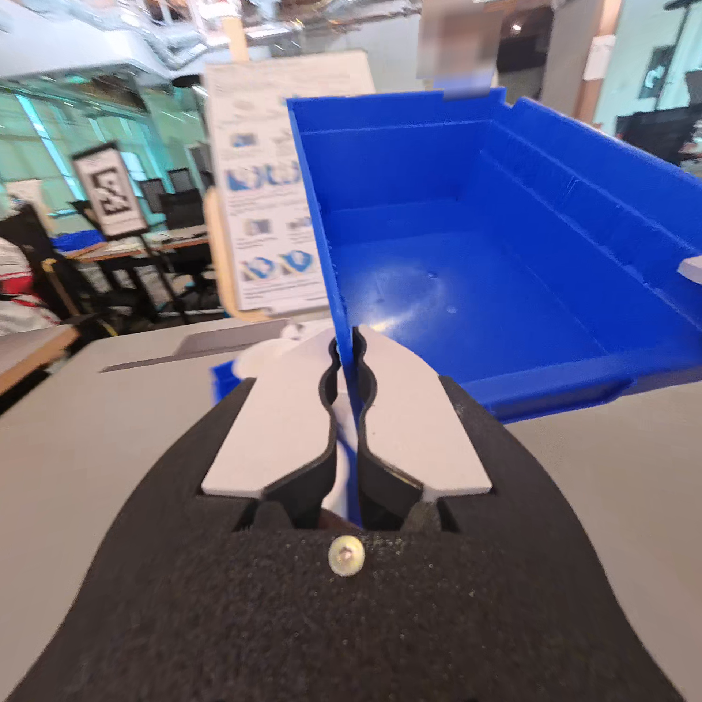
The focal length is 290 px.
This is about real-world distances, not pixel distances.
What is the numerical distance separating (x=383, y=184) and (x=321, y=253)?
0.753ft

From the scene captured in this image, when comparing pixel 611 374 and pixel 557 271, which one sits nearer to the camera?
pixel 611 374

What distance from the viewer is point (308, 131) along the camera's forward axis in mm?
274

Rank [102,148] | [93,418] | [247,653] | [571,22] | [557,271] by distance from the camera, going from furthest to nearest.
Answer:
1. [571,22]
2. [102,148]
3. [93,418]
4. [557,271]
5. [247,653]

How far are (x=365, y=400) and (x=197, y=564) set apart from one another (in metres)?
0.07

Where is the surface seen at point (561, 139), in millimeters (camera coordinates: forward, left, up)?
(228, -163, 164)

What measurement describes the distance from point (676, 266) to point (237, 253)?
0.50m

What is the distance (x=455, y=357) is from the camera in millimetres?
211

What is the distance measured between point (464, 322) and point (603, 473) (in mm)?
258

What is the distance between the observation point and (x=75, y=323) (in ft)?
3.42

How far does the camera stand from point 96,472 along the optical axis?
0.41 m

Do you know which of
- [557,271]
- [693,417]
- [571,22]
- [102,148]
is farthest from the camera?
[571,22]

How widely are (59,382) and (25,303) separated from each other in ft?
2.33

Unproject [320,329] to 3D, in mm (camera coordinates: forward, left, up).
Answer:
(662, 69, 49)

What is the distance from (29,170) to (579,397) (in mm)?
7631

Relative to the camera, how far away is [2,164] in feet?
14.73

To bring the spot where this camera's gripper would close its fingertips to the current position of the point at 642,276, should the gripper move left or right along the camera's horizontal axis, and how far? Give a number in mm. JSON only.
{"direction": "right", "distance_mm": 186}

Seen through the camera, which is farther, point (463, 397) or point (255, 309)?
point (255, 309)

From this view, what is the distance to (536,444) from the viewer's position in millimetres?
360

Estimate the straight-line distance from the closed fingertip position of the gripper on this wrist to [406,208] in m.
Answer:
0.25

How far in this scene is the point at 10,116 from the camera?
4553mm

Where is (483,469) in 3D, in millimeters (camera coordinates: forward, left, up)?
(67, -30, -27)

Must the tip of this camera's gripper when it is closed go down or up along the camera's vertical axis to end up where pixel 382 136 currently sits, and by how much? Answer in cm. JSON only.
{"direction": "up", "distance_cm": 19.9}

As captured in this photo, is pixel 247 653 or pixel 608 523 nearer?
pixel 247 653

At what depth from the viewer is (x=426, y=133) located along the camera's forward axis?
0.952 feet

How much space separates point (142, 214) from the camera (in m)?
1.12

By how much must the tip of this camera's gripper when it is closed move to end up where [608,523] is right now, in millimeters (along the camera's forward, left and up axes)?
(137, -246, -173)
